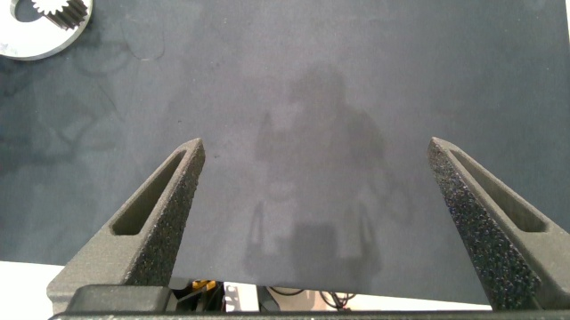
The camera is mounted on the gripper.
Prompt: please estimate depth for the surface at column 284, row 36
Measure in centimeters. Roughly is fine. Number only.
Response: 34

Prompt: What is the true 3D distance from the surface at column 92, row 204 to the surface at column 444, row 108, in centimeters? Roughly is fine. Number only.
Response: 40

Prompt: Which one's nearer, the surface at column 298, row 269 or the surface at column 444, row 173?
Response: surface at column 444, row 173

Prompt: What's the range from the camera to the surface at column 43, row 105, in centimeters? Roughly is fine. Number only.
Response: 33

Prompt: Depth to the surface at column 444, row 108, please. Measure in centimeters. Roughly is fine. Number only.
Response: 31

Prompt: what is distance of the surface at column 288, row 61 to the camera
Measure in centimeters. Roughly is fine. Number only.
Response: 33

